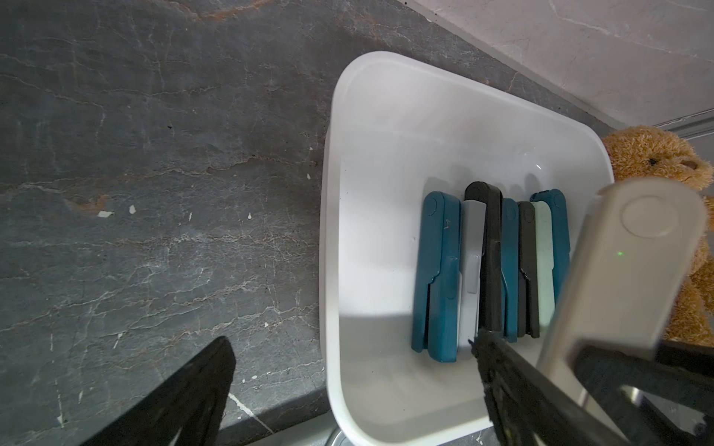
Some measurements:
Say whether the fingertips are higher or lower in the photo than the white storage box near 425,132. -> lower
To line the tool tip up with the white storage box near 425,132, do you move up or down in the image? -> up
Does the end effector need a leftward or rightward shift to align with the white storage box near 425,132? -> right
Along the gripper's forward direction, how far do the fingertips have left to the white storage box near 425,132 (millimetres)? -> 209
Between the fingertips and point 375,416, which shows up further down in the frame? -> point 375,416
